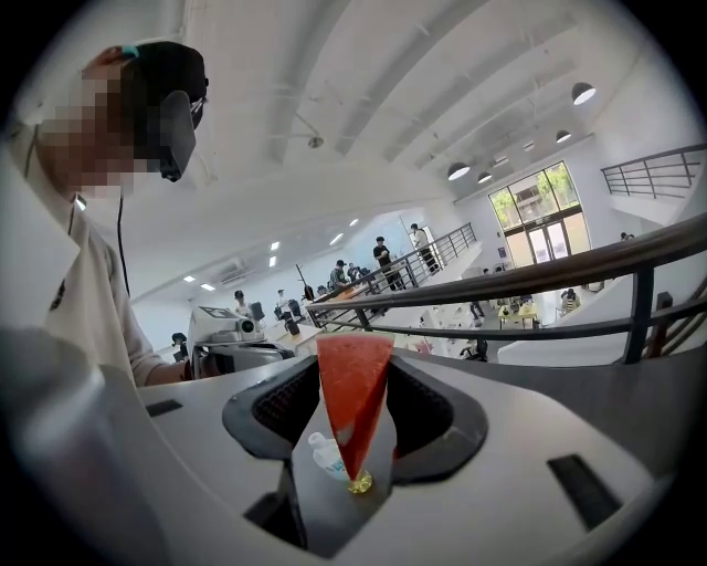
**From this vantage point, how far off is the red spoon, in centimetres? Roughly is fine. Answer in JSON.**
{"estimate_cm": null}

**Which of the wedge and the spot at pixel (239, 332) is the camera farther from? Answer in JSON.**
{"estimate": "spot at pixel (239, 332)"}

**How far off is the spot at pixel (349, 419) from whoever took this picture, in centimetres? Roughly is fine. Answer in JSON.**
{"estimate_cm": 7}

